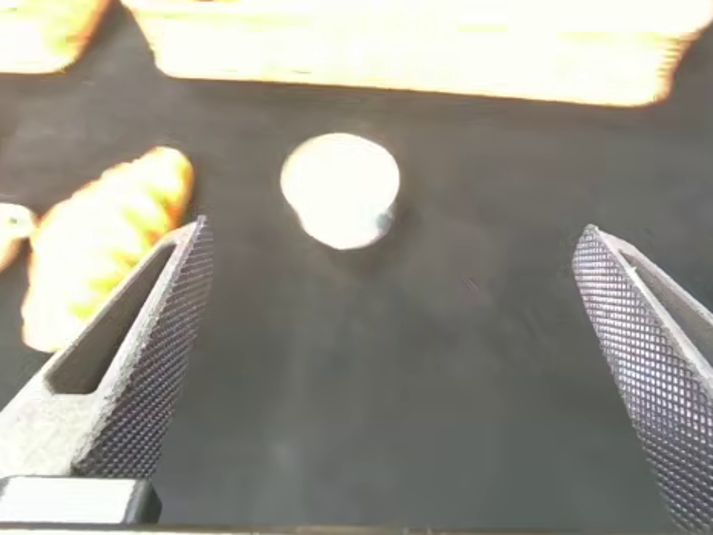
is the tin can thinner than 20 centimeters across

Yes.

